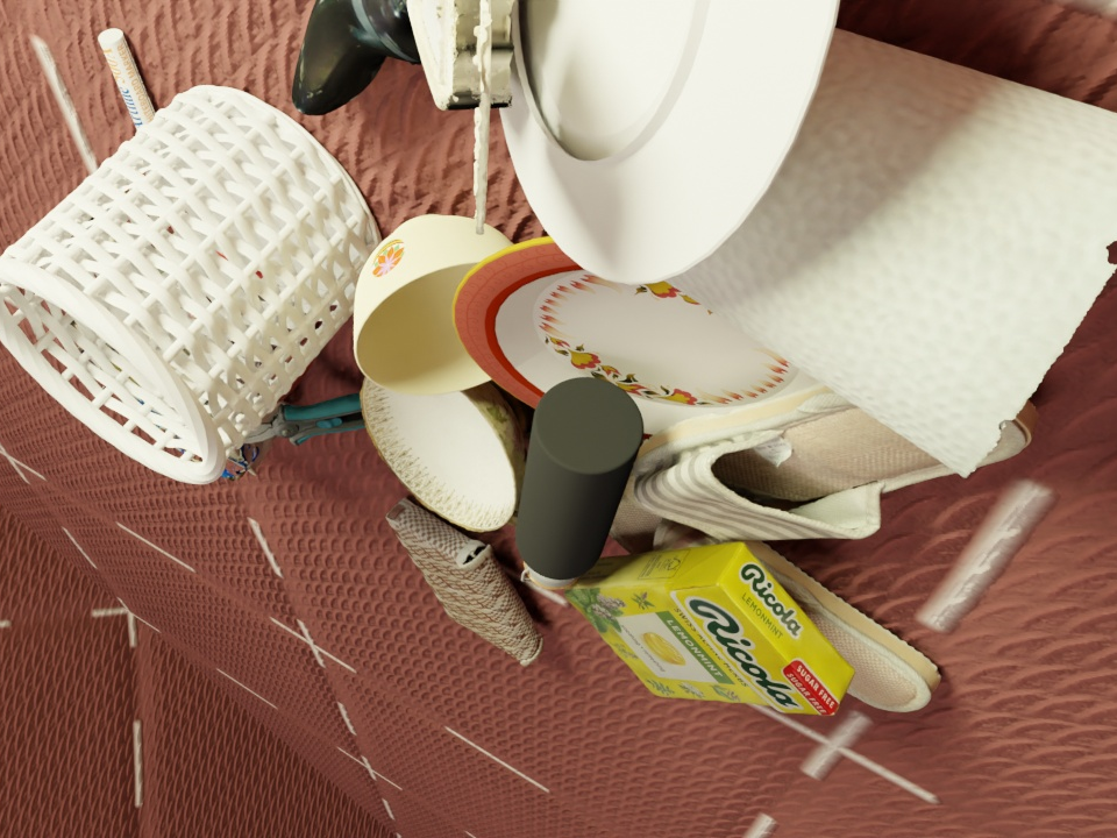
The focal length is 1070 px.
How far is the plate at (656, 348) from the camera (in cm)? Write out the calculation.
Edges: (476, 265), (802, 390)
Actual size parallel to the image plane: about 18.9 cm
Apparent size = sqrt((802 - 476)^2 + (390 - 265)^2) = 349 px
Depth = focal length * actual size / apparent size = 1070 * 18.9 / 349 = 57.9 cm
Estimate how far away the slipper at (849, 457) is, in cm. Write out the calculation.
Edges: (637, 460), (1019, 452)
Actual size parallel to the image plane: about 20.8 cm
Apparent size = sqrt((1019 - 637)^2 + (460 - 452)^2) = 382 px
Depth = focal length * actual size / apparent size = 1070 * 20.8 / 382 = 58.3 cm
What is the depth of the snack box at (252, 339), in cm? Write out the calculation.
Edges: (151, 341), (329, 341)
Actual size parallel to the image plane: about 14.4 cm
Apparent size = 329 - 151 = 178 px
Depth = focal length * actual size / apparent size = 1070 * 14.4 / 178 = 86.6 cm
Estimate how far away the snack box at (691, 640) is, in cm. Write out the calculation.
Edges: (565, 591), (853, 673)
Actual size parallel to the image plane: about 20.3 cm
Apparent size = sqrt((853 - 565)^2 + (673 - 591)^2) = 299 px
Depth = focal length * actual size / apparent size = 1070 * 20.3 / 299 = 72.6 cm
